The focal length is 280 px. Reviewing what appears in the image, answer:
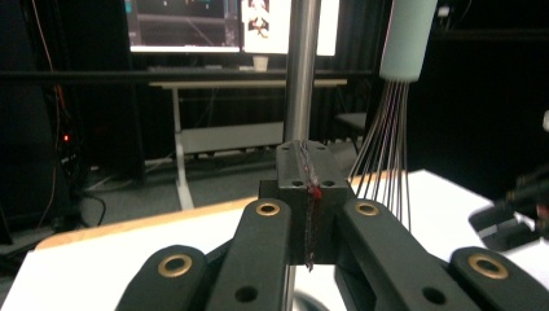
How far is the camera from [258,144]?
1904mm

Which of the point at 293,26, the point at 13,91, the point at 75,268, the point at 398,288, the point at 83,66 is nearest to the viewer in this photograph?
the point at 398,288

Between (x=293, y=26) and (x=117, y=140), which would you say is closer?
(x=293, y=26)

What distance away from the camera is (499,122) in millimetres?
1144

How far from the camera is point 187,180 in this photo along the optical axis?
194.3 centimetres

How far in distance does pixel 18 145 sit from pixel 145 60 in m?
0.722

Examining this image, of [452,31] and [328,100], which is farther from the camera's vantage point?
[328,100]

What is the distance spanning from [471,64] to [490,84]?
4.67 inches

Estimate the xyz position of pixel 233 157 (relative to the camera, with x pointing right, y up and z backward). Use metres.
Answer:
(-0.344, -0.013, -2.377)

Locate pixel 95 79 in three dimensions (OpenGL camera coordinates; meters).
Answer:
(-0.596, 0.253, -0.927)

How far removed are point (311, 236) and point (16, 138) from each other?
4.933 feet

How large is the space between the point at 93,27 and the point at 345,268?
174.6cm

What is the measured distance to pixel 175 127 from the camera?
160.1 centimetres

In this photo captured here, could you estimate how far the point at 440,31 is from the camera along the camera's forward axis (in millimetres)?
1243

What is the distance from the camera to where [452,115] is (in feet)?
4.297

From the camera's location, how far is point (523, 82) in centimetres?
105.2

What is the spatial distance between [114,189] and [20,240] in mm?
566

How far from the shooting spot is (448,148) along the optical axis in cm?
134.6

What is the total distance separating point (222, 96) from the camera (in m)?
1.925

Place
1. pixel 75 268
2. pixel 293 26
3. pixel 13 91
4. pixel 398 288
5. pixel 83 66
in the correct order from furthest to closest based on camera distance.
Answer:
pixel 83 66 → pixel 13 91 → pixel 75 268 → pixel 293 26 → pixel 398 288

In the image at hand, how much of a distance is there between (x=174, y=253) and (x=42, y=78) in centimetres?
111.5

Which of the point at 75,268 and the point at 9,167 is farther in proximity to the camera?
the point at 9,167

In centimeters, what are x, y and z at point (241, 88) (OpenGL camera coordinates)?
(-23.0, 46.7, -195.9)
